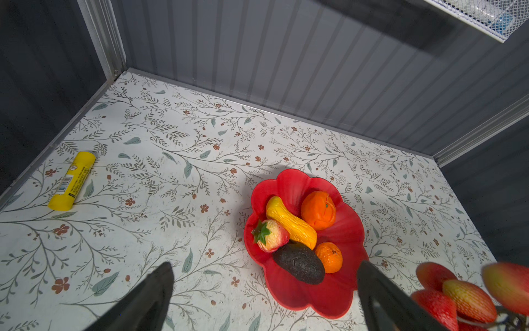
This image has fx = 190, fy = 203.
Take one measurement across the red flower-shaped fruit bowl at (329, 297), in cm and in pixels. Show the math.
Actual size ≈ 25.2 cm
Edges: (282, 305), (326, 180)
Size in pixels = √((326 - 282)² + (305 - 180)²) = 133 px
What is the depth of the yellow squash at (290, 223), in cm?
35.0
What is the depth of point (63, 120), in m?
0.411
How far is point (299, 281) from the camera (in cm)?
33.0
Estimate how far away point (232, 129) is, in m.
0.502
